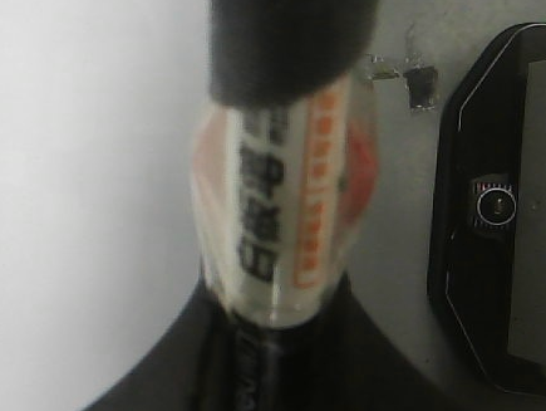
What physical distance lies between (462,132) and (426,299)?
285 millimetres

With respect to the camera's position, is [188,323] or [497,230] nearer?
[188,323]

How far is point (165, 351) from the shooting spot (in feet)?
0.31

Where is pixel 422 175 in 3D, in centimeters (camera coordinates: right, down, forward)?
(24.3, -4.9, 100.1)

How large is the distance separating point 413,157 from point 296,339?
0.93 metres

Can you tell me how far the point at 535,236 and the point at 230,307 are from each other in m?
0.73

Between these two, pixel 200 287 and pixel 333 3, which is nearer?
pixel 333 3

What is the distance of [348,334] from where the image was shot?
9.7cm

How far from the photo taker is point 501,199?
816 millimetres

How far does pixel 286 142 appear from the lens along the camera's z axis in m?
0.08

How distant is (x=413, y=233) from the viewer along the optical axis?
1.01 metres

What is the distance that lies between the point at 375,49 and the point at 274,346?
96.5 centimetres

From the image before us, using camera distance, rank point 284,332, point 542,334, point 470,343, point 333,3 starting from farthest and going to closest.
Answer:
point 470,343 > point 542,334 > point 284,332 > point 333,3

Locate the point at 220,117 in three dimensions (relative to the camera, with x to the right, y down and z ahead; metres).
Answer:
(-0.008, -0.013, 0.090)

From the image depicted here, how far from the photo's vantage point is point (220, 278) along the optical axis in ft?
0.35

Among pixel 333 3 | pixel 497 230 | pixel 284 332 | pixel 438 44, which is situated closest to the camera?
pixel 333 3

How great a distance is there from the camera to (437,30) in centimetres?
99.5

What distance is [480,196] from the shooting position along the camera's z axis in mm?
836

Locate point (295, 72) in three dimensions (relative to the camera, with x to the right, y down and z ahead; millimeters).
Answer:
(3, -17, 78)

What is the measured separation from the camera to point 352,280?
3.384 feet

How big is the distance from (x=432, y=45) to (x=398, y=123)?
13.7 centimetres

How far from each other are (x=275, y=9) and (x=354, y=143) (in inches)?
1.24

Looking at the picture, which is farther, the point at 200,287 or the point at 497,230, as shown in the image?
the point at 497,230
